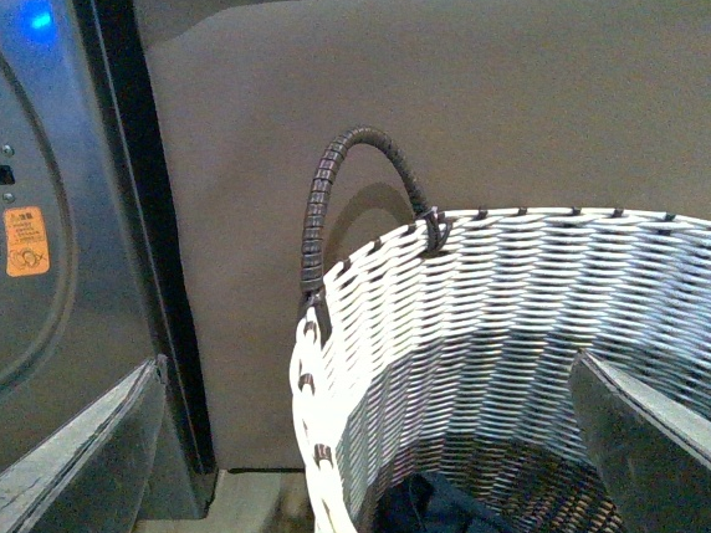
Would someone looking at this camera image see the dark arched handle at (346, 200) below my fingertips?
No.
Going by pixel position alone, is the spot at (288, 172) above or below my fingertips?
Above.
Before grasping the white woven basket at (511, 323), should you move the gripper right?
Yes.
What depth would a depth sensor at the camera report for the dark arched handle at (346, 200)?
About 390 millimeters.
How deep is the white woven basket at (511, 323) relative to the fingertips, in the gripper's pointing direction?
About 272 millimeters.
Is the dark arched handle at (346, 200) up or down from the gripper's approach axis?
Down.
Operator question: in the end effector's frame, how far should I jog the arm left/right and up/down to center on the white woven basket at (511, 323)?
165 millimeters to the right and 200 millimeters down.
